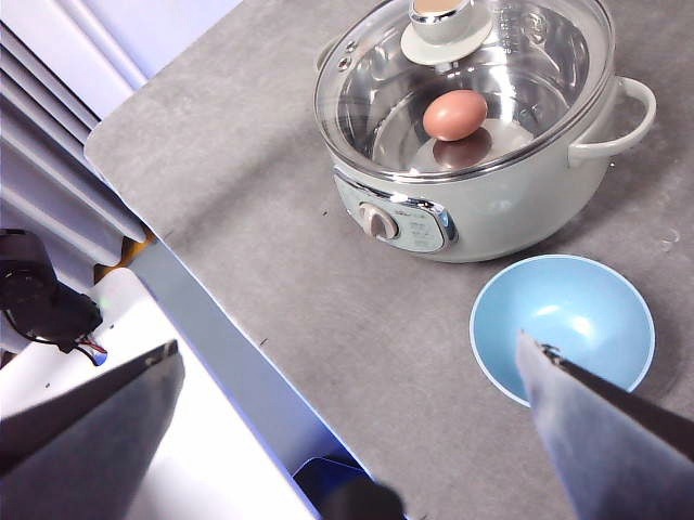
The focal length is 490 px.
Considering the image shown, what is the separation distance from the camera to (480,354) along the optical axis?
0.363m

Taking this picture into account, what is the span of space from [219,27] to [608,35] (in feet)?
2.252

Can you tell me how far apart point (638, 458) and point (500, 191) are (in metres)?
0.285

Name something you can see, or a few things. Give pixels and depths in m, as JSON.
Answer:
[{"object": "steamer", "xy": [477, 217], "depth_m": 0.366}, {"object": "bowl", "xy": [563, 326], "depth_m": 0.384}, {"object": "brown egg", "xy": [454, 114], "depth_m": 0.424}]

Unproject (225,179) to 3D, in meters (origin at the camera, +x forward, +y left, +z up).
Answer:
(0.630, 0.168, 0.102)

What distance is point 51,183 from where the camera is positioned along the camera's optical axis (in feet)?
4.948

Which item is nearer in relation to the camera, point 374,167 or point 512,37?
point 374,167

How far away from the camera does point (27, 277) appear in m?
0.473

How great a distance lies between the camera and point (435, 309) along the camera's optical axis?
442 millimetres

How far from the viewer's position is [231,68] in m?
0.761

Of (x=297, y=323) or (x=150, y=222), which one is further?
(x=150, y=222)

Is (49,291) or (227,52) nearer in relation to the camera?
(49,291)

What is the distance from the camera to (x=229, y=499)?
0.418 m

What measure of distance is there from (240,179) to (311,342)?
0.856 feet

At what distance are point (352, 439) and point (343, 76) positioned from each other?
0.321m

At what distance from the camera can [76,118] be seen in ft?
4.897

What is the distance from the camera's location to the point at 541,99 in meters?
0.454

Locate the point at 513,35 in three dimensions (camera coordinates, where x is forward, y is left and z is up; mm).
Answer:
(443, -142, 202)
